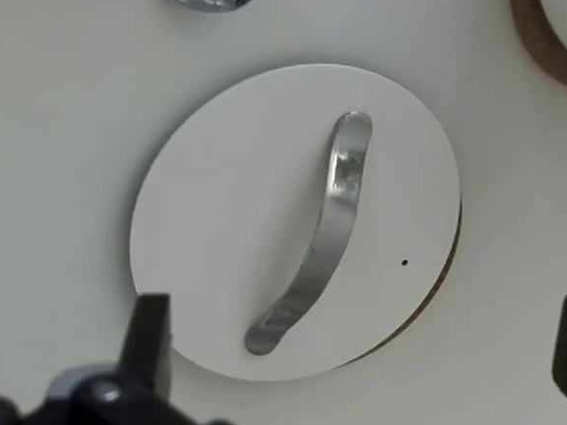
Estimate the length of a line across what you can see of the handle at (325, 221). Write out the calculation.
Real size ≈ 15.5 cm
Opposite edges: (269, 352), (370, 118)
Size in pixels = sqrt((370 - 269)^2 + (352 - 118)^2) = 255 px
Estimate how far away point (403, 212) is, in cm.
43.8
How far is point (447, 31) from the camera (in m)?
0.407
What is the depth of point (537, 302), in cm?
52.7
